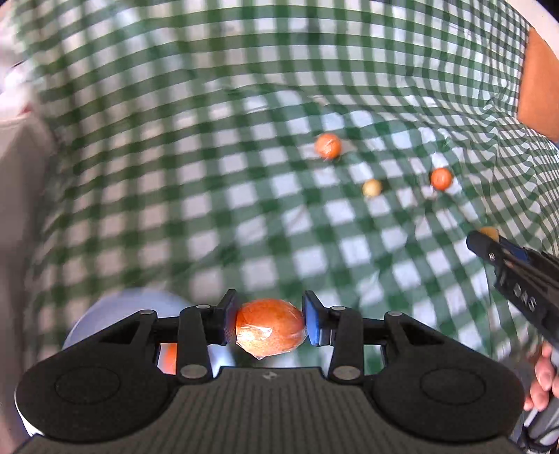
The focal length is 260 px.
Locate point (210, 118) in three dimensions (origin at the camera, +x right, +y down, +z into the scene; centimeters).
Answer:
(-10.3, -19.1, 39.8)

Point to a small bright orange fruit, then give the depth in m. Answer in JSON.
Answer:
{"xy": [441, 179], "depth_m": 0.358}

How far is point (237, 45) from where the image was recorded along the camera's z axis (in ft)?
1.214

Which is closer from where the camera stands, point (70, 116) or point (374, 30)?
point (70, 116)

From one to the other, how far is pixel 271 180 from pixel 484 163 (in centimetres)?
44.6

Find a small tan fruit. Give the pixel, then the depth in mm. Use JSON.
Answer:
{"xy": [371, 188], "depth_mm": 342}

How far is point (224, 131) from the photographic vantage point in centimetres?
39.2

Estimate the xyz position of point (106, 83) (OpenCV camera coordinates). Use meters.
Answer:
(-0.295, -0.266, 0.338)

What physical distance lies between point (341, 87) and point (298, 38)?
0.425 feet

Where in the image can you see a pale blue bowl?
[115,314]

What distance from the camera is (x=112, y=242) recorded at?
291 mm

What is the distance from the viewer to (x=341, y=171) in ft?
1.204

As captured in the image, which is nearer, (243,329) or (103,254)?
(243,329)

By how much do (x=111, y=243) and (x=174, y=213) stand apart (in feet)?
0.307

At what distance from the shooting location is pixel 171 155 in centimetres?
36.6

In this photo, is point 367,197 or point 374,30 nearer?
point 367,197

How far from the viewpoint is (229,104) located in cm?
40.1

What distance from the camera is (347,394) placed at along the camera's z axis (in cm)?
5.1

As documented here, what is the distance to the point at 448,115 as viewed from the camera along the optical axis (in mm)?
457

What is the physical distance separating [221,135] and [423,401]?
413 millimetres
